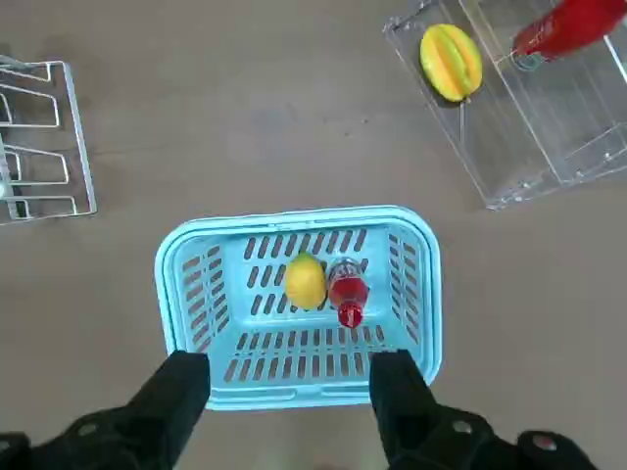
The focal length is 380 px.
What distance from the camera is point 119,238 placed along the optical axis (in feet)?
2.00

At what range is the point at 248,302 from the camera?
0.62 meters

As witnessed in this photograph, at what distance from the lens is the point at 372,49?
1.797ft

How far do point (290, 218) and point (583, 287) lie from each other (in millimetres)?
501

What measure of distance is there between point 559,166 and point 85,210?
74.1 centimetres

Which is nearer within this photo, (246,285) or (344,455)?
(246,285)

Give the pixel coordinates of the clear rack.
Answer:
[509, 147]

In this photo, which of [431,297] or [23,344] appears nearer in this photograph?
[431,297]

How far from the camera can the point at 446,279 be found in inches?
23.84

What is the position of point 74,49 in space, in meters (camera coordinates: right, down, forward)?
(-0.361, -0.283, 0.561)

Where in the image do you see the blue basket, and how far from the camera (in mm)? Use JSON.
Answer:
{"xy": [421, 294], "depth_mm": 443}

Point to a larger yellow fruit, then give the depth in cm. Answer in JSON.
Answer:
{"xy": [451, 61], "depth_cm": 49.0}

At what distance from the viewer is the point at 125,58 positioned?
56.1 cm

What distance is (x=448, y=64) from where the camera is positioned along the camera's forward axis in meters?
0.49

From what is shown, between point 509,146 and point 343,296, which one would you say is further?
point 509,146

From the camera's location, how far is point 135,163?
58.8cm

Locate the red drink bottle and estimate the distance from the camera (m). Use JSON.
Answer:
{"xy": [346, 293], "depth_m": 0.460}

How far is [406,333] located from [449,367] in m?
0.17

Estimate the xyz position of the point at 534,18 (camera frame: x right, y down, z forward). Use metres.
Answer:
(0.307, -0.312, 0.530)

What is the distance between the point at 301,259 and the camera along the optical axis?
566 mm

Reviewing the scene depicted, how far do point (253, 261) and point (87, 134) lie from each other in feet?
1.06
